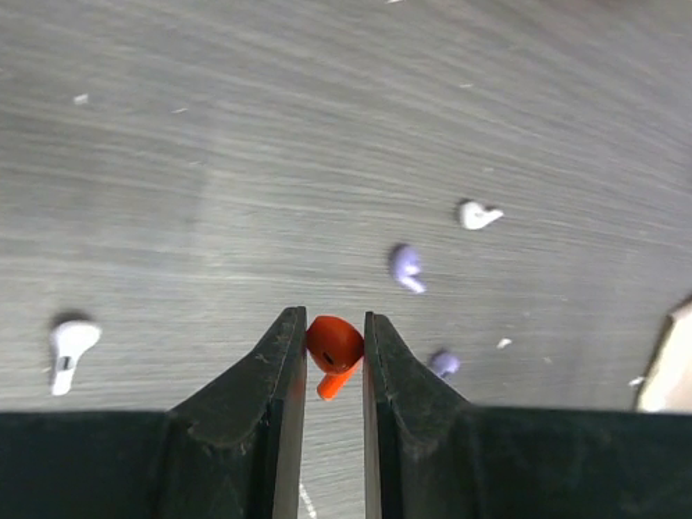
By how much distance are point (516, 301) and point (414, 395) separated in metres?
0.32

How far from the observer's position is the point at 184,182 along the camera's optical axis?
8.94 inches

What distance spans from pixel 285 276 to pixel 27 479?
0.779 ft

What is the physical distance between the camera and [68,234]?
0.21 metres

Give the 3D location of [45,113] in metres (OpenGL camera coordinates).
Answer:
(-0.107, 0.052, -0.191)

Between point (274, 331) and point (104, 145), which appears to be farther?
point (104, 145)

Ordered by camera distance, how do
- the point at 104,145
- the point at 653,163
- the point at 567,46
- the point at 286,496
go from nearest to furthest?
the point at 286,496 → the point at 104,145 → the point at 567,46 → the point at 653,163

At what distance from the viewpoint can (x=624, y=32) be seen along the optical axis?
1.202 feet

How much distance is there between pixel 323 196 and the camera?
0.27m

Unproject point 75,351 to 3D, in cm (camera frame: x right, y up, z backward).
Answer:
(-10.8, -3.7, -21.5)

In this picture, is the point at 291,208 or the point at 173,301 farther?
the point at 291,208

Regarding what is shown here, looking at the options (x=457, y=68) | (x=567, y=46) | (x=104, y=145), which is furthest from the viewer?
(x=567, y=46)

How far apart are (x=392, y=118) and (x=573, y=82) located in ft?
0.49

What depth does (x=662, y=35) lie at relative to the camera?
1.284 feet

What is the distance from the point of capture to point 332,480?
330 mm

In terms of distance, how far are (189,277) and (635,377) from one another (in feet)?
1.53

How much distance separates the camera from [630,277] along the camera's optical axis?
18.30 inches

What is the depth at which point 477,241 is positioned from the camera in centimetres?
34.1

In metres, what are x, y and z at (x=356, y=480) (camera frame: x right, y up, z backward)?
(0.007, -0.139, -0.342)

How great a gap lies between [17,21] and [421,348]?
0.26 meters

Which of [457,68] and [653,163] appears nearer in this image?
[457,68]

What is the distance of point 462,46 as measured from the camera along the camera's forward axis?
290 mm

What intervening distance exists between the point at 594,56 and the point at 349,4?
0.637 ft
